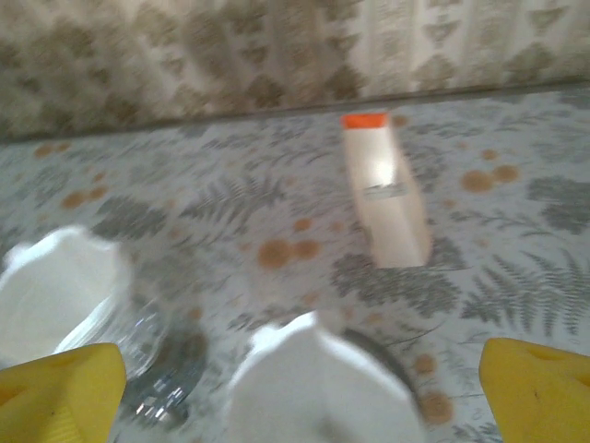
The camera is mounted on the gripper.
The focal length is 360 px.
The scene depth at the spot at pixel (x=34, y=297) is 28 cm.
The distance between the lens and the spot at pixel (x=574, y=148) is 48 cm.
The camera is separated from the spot at pixel (x=51, y=78) by 63 cm.
